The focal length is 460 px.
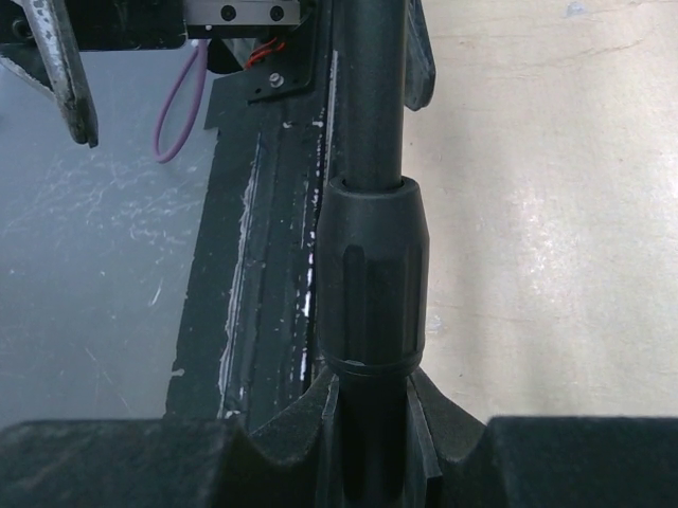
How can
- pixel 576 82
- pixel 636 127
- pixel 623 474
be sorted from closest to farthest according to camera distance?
pixel 623 474
pixel 636 127
pixel 576 82

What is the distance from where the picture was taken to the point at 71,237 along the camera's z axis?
0.48 meters

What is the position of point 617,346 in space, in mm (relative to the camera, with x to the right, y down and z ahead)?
(160, 53, 249)

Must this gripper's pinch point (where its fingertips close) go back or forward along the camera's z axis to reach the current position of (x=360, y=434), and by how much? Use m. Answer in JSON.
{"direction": "back", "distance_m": 0.041}

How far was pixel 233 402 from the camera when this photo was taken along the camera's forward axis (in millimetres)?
330

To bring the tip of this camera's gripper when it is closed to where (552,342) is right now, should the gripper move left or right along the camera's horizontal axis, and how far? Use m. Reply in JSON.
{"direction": "right", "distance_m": 0.117}

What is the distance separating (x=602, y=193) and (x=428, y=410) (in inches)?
10.20

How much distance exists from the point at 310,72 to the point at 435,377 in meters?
0.30

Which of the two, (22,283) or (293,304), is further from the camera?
(22,283)

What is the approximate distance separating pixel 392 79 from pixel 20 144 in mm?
649

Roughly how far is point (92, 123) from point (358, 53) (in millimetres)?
72

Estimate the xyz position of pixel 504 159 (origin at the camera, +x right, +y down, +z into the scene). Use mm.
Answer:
(121, -69, 326)

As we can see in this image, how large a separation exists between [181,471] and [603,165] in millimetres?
332

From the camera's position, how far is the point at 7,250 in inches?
20.08

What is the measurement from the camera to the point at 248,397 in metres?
0.33

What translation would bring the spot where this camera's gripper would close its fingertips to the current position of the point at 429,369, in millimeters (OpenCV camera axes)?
(47, 36, 143)

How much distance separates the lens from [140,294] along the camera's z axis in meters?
0.41

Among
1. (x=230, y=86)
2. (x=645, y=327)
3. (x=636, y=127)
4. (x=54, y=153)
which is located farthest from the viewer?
(x=54, y=153)

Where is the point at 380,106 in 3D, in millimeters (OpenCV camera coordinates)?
(8, -27, 83)

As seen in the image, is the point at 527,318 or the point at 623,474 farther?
the point at 527,318

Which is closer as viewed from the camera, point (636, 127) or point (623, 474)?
point (623, 474)

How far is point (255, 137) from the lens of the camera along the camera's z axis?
433 mm

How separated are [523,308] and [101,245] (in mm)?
384

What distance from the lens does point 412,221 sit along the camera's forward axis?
90 millimetres

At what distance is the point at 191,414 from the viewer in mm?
339

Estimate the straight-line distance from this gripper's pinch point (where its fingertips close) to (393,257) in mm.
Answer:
68

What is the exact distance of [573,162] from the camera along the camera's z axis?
304 mm
